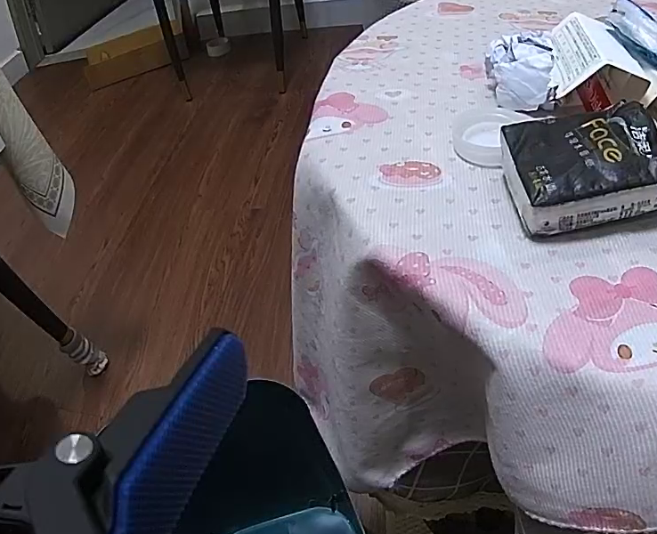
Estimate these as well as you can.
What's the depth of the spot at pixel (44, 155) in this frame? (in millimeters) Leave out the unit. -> 608
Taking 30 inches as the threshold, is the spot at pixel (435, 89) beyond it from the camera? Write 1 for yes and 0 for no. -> 0
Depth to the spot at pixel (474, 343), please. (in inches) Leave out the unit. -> 7.5
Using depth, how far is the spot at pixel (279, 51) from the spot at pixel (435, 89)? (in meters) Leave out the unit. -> 1.190
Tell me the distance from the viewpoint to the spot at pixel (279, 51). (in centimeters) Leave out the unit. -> 138.8
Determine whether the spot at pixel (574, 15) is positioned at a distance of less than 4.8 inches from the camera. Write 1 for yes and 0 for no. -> 0
